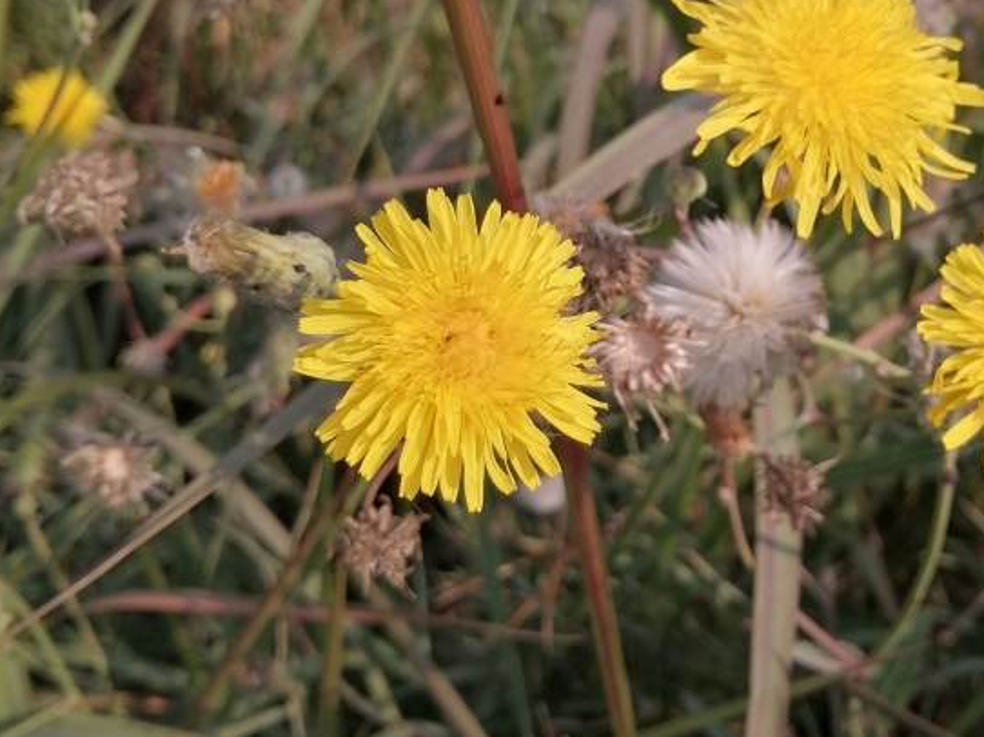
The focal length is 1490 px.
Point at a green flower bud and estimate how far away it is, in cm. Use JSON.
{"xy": [262, 258], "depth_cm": 19.2}
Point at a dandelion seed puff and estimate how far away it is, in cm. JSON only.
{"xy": [738, 305], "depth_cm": 22.9}
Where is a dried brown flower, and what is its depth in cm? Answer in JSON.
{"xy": [82, 195], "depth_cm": 24.3}
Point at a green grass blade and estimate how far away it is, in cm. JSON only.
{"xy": [763, 719], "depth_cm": 23.5}
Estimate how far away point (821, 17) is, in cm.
21.5
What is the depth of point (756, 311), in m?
0.228
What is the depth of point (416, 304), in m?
0.186
